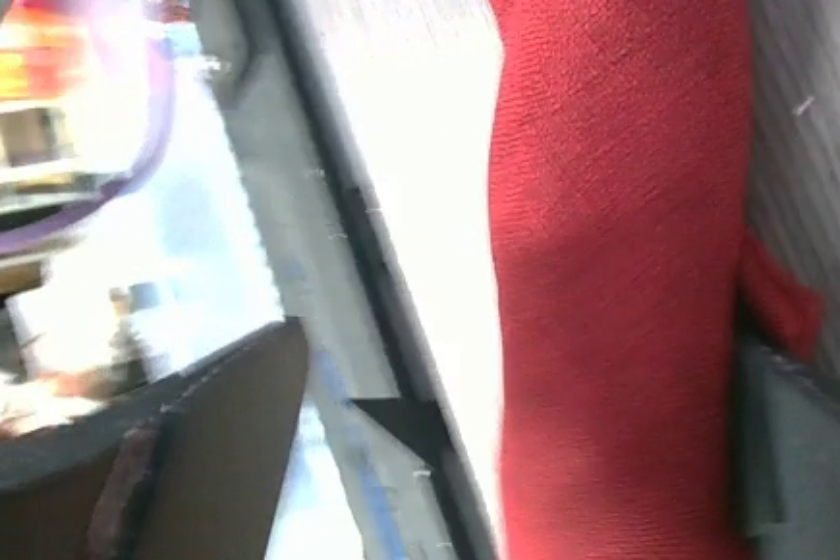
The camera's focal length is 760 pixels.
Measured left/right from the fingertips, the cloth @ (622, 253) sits 1.9 centimetres to the right.
